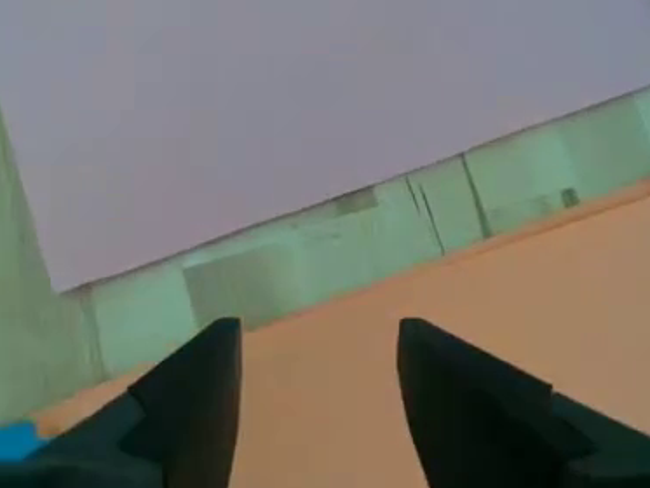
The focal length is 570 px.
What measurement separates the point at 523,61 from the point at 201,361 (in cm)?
23.6

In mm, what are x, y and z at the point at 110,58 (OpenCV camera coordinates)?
(-93, -81, 239)

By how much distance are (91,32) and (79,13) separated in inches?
0.43

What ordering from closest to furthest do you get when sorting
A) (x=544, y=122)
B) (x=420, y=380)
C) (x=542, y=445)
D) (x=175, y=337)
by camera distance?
(x=542, y=445)
(x=420, y=380)
(x=175, y=337)
(x=544, y=122)

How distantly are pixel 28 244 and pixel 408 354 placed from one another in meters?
0.180

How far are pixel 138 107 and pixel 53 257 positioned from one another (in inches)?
2.86

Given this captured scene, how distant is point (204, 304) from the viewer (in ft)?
0.735

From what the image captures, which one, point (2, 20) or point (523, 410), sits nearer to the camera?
point (523, 410)

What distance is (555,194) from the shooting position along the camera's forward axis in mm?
256

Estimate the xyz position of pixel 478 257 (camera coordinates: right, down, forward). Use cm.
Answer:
(6.3, 0.6, 24.3)

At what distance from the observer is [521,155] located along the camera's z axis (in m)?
0.258

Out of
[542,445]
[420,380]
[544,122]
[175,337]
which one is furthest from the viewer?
[544,122]

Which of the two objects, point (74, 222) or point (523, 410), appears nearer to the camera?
point (523, 410)

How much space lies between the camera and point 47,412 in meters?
0.206

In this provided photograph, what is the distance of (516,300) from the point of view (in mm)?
241

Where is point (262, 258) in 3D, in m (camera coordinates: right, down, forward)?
(-0.026, 0.006, 0.231)

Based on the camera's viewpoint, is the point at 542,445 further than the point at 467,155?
No

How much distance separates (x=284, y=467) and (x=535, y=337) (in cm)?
11.5

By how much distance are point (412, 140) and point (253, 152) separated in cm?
6.9

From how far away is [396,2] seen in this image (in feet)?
0.867

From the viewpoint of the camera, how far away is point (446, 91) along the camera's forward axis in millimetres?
259

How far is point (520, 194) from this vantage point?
25.4 cm

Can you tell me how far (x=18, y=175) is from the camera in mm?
224
